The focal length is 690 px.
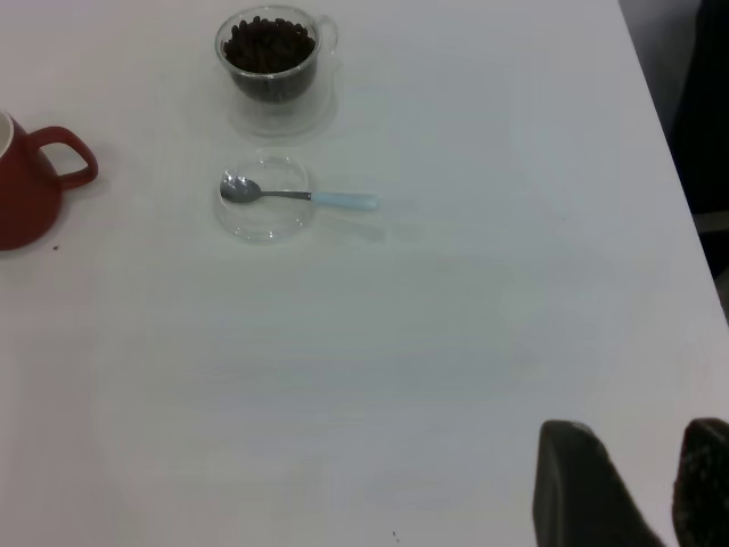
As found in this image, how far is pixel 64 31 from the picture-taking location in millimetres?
700

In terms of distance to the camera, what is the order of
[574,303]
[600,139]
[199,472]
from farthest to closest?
[600,139]
[574,303]
[199,472]

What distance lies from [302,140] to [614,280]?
288 millimetres

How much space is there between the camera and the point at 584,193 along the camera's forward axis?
1.887ft

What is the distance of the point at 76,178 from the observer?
0.572m

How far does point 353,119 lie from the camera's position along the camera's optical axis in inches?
24.69

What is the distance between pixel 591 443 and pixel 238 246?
46.9cm

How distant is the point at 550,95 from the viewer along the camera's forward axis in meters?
0.633

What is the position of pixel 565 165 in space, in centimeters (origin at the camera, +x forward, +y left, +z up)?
(59.1, -17.5, 9.7)

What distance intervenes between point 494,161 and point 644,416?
0.242m

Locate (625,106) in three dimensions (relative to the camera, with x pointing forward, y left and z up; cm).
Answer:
(62.3, -23.8, 15.4)

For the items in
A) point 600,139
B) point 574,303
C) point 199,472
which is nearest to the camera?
point 199,472

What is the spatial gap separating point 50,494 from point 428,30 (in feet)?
1.711

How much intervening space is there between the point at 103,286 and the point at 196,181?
119 millimetres

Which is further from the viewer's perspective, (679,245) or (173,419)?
(679,245)

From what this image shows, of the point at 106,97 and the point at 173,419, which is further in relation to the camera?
the point at 106,97

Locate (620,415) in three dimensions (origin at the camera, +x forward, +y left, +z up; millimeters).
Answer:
(477, -179, -93)

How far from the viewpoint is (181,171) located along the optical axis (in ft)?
1.974

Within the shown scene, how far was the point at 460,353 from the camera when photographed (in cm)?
50.5

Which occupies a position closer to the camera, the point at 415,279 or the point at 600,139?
the point at 415,279

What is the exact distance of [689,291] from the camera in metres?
0.525

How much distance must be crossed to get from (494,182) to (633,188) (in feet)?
0.369

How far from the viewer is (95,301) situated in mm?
537
